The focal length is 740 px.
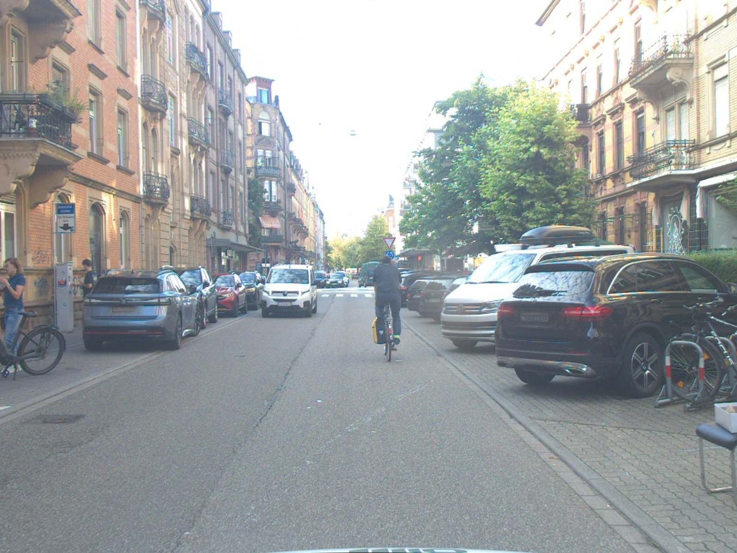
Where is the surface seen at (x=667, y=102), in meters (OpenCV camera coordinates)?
(11.30, -6.26, 28.06)

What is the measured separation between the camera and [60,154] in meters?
17.3

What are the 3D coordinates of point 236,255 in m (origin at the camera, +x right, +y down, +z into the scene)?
(-8.99, -1.38, 50.69)

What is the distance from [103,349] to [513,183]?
23037mm

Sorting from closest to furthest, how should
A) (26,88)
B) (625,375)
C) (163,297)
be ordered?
(625,375), (163,297), (26,88)

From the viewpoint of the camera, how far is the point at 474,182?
39136mm

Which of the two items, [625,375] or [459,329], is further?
[459,329]

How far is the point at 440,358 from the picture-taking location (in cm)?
1388

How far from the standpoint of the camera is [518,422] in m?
7.72

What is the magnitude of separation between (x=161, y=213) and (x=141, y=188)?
9.34 ft

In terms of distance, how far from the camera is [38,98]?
16.4m

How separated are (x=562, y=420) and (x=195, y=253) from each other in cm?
3315

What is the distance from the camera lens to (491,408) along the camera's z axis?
844cm

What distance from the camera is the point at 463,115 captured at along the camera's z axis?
43.9 m

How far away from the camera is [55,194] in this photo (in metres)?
18.5

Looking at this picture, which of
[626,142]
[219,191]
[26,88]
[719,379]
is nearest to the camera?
[719,379]

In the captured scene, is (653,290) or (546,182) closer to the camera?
(653,290)

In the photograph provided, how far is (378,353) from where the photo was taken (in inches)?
577

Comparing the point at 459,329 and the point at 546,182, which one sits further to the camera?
the point at 546,182

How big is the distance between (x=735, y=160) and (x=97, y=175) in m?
19.8

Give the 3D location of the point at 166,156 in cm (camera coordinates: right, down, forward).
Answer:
(-865, -488, 3183)

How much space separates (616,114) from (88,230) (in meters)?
23.1

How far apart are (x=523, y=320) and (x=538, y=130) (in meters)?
23.4
